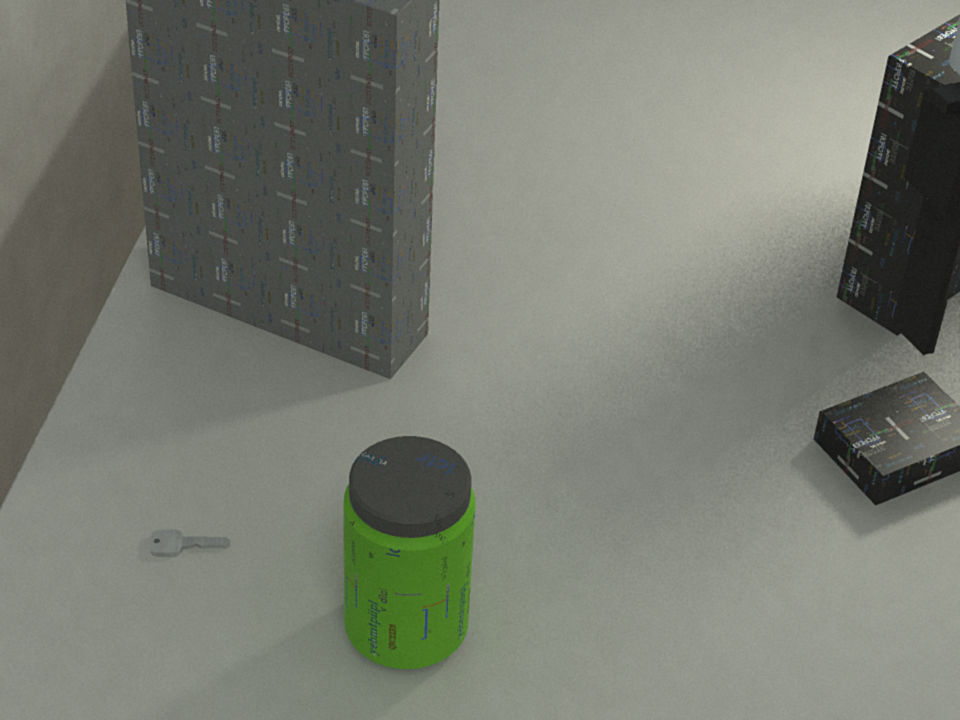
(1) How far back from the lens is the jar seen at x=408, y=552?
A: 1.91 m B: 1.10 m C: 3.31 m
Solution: B
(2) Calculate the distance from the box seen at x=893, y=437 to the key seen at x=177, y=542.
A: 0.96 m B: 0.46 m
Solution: B
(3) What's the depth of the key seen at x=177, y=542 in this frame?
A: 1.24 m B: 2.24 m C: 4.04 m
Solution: A
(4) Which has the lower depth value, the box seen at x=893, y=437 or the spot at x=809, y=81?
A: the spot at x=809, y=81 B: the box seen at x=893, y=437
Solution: B
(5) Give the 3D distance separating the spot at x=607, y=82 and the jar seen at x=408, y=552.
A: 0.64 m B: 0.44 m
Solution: A
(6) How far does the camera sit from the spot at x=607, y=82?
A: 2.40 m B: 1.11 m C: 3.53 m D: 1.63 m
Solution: D
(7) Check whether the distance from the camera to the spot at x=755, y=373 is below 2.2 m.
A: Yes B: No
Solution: A
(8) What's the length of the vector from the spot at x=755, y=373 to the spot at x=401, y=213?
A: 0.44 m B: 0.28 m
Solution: B
